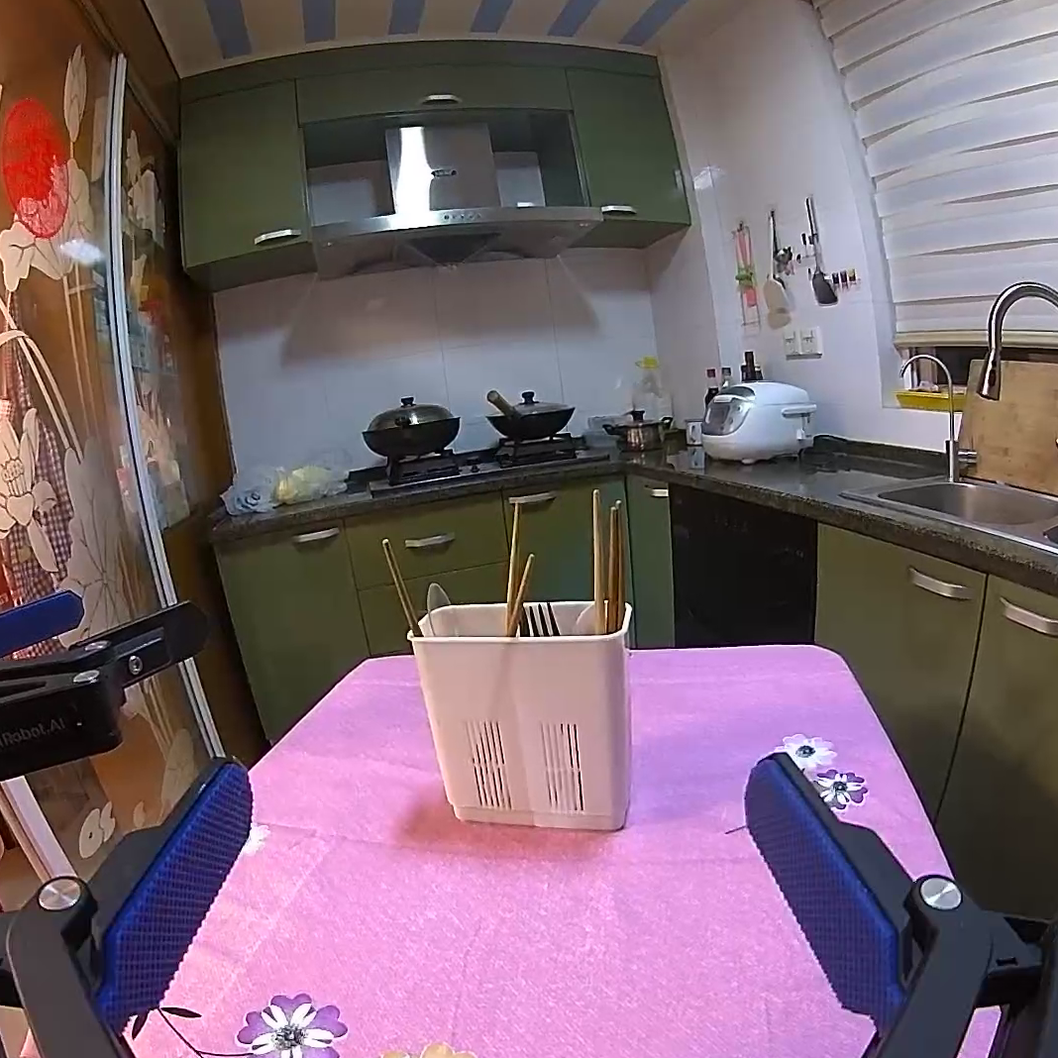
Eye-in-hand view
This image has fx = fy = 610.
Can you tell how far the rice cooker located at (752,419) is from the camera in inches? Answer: 56.4 inches
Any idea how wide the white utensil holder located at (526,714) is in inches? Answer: 5.4 inches
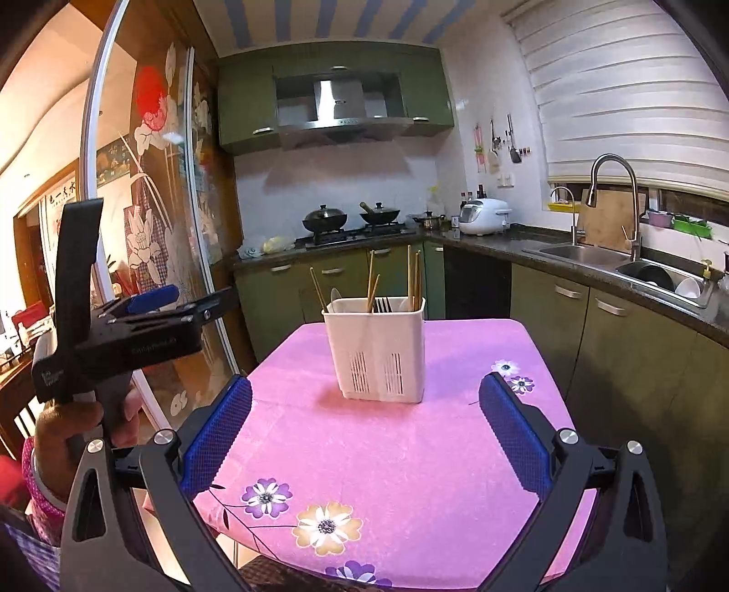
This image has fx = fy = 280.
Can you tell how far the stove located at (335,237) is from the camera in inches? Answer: 75.7 inches
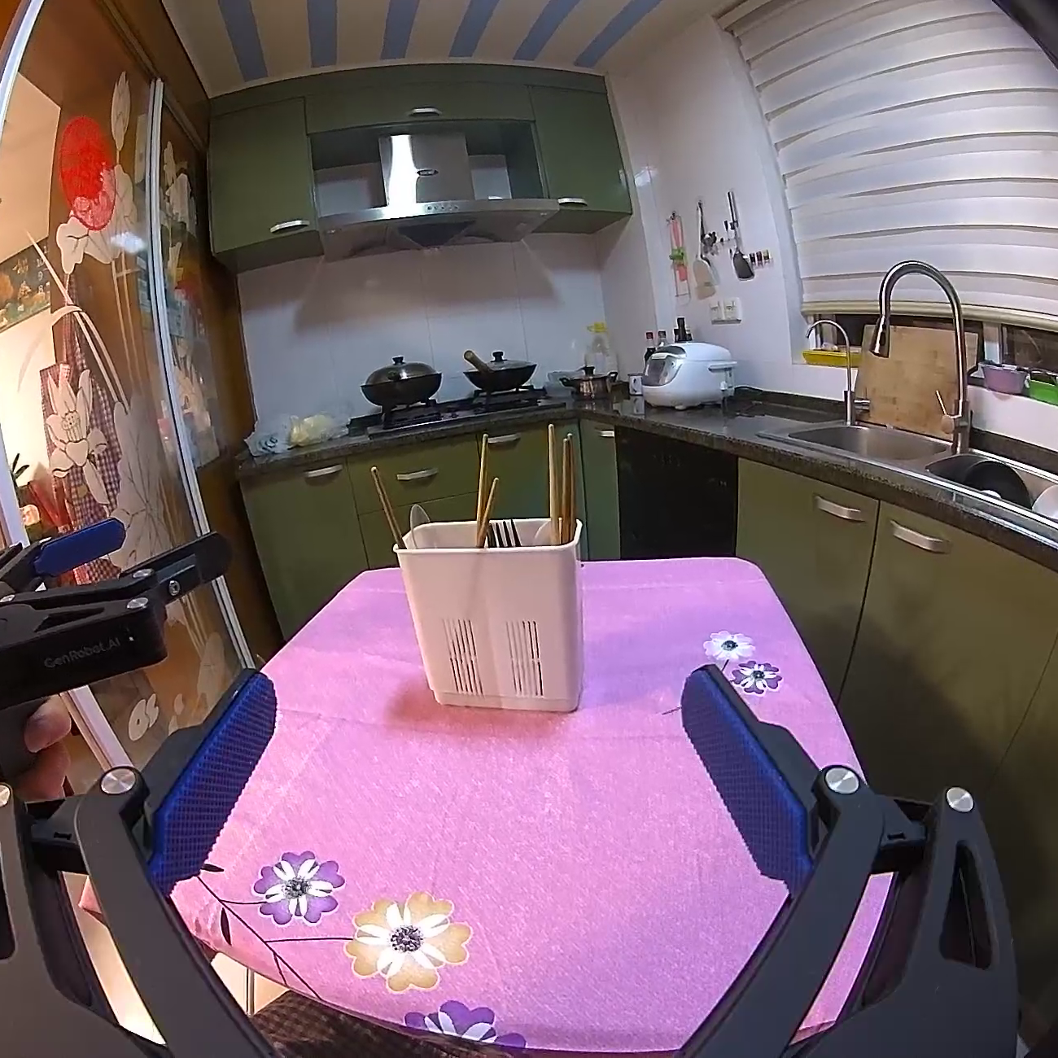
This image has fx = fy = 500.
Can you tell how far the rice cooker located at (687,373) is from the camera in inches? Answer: 55.6 inches
